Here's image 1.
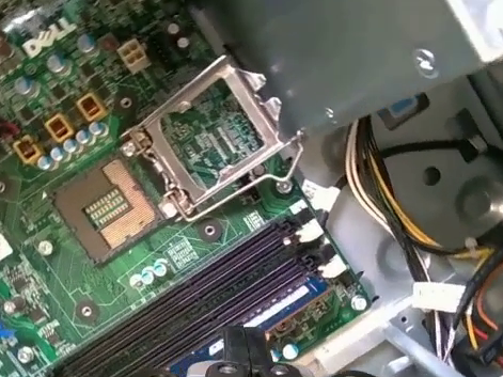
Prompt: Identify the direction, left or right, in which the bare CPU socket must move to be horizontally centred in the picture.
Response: right

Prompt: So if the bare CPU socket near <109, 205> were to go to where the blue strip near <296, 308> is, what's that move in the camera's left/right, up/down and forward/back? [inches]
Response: right: 3.4, then down: 1.8, then back: 1.0

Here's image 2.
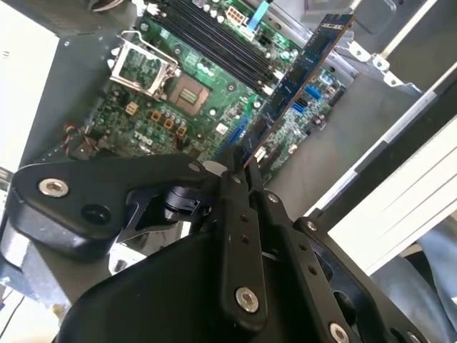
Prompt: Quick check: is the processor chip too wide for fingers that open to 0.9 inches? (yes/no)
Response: Yes.

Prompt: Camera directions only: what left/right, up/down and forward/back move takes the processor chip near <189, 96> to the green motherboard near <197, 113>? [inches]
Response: right: 0.3, then down: 0.8, then forward: 0.4

